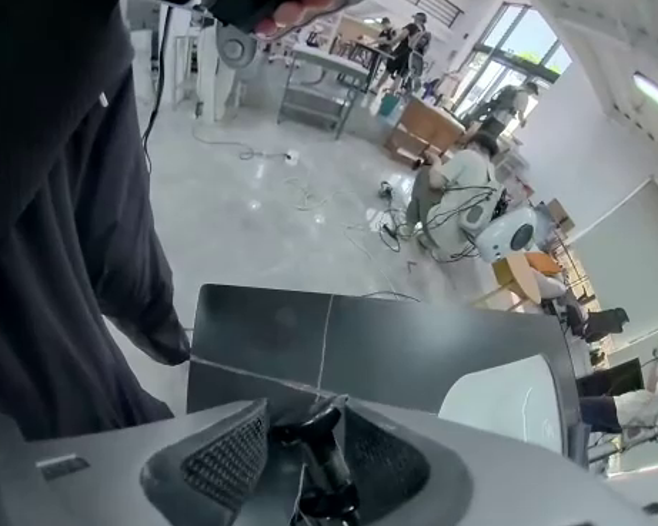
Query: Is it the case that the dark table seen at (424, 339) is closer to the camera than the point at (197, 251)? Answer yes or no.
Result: Yes.
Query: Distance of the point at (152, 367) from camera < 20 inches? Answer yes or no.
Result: No.
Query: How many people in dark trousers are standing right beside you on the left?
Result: One.
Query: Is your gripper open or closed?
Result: It looks closed.
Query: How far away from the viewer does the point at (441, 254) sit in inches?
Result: 68.8 inches from the camera.
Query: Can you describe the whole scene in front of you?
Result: I'm looking at a bright indoor workspace with a pale, shiny floor, cables lying around and several people in the background. A dark table surface with light lines across it is just ahead of me, and someone in dark clothes stands close by on the left. There are large windows at the top right, and the view is tilted.
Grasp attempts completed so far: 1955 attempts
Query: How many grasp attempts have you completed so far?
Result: I have completed 1955 grasp attempts so far.
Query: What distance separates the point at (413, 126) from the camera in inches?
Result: 85.4 inches from the camera.
